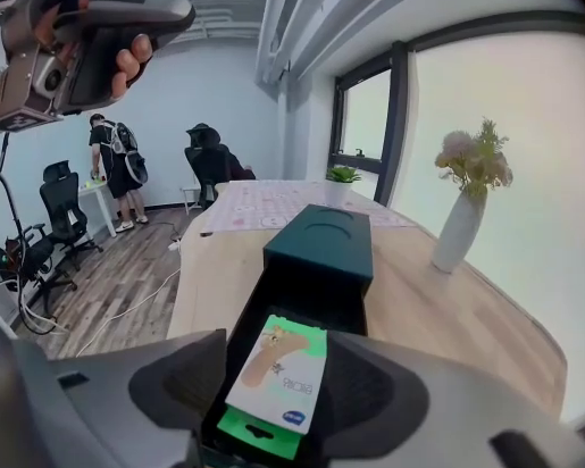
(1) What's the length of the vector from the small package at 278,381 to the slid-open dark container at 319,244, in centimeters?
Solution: roughly 18.5 centimeters
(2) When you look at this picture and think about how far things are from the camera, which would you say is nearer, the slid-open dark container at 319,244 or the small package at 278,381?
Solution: the small package
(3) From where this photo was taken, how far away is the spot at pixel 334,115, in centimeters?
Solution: roughly 171.9 centimeters
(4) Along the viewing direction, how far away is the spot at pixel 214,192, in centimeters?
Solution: roughly 150.5 centimeters
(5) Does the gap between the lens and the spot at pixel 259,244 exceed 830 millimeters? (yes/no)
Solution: no
